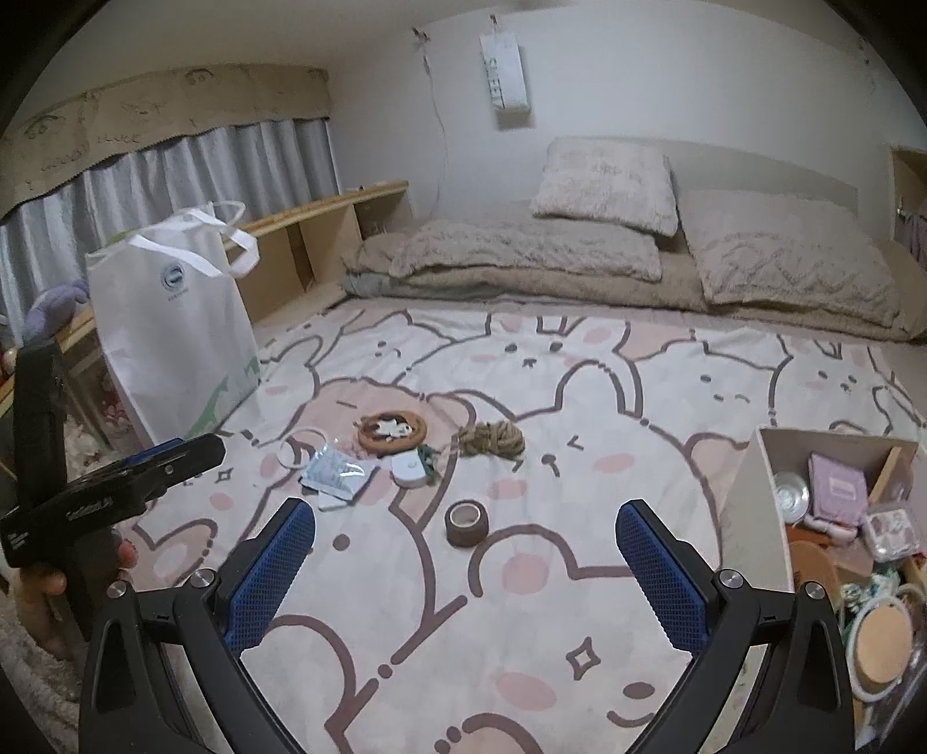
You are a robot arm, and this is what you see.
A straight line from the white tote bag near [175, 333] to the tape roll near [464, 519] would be 48.7 cm long.
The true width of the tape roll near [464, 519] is 4.1 cm.
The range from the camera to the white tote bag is 39.6 cm.
